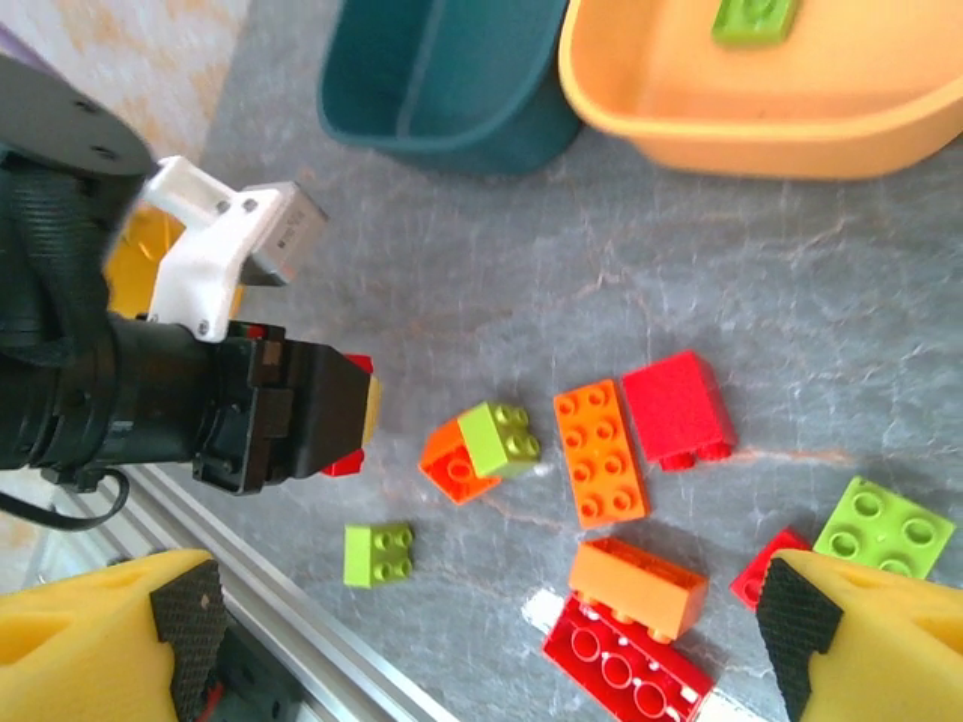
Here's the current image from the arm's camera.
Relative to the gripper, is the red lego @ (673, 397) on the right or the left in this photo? right
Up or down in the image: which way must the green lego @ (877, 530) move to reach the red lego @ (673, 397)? up
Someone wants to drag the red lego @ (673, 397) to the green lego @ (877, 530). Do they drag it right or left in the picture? right
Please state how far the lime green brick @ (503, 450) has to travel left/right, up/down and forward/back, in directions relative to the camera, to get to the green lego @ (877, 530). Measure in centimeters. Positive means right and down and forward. [12.8, 1.6, -7.5]
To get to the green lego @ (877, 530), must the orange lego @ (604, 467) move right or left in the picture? right
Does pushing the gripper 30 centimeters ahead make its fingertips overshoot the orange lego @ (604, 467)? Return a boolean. True
